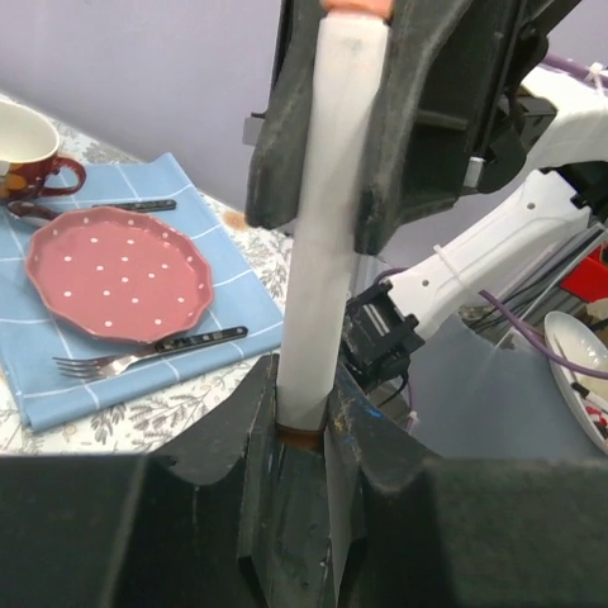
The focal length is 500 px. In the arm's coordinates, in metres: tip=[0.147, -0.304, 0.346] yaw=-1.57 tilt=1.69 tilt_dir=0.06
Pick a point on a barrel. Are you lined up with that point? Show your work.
Barrel: at (323, 215)
Going straight down, the gripper lands: below the picture
Error right in the picture ≈ -0.023 m
Error up in the picture ≈ -0.018 m (measured in the arm's xy plane; from this camera angle, the point appears above the landing spot)
Picture right, in the arm's axes = (cos(yaw), sin(yaw)) = (cos(-1.57), sin(-1.57)) = (0.001, -1.000)
Picture up, in the arm's axes = (-sin(yaw), cos(yaw)) = (1.000, 0.001)
Move = error right · picture right + error up · picture up = -0.023 · (0.001, -1.000) + (-0.018) · (1.000, 0.001) = (-0.018, 0.023) m
New position = tip + move = (0.147, -0.304) + (-0.018, 0.023) = (0.129, -0.281) m
Length of the move = √((-0.018)² + 0.023²) = 0.029 m
Lined up (within 0.02 m)? 0.029 ≥ 0.02, so no
